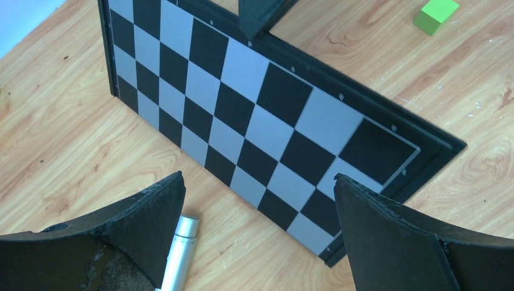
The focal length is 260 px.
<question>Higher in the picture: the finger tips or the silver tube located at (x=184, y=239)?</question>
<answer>The finger tips.</answer>
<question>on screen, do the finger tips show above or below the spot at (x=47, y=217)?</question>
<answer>Above.</answer>
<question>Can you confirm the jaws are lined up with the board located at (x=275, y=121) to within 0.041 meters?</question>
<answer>Yes.</answer>
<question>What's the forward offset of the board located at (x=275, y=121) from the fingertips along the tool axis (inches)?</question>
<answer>2.3 inches.</answer>
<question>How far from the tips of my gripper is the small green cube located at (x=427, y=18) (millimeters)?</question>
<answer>259 millimeters.</answer>
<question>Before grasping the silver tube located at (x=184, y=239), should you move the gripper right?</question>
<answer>No.</answer>
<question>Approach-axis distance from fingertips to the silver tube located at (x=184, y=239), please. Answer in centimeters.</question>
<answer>1.8 centimeters.</answer>
